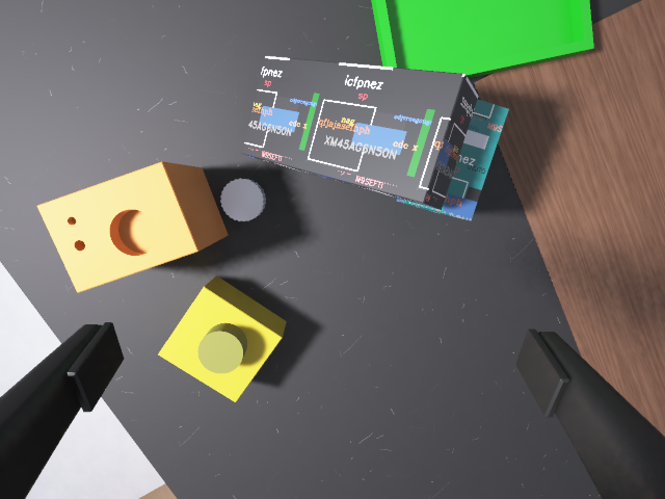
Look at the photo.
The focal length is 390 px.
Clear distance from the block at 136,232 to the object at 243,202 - 6 mm
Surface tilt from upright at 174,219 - 90°
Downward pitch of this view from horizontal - 81°
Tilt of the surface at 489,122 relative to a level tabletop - 0°
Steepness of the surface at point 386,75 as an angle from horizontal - 35°
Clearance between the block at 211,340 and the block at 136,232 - 26 mm
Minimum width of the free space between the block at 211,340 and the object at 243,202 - 47 mm
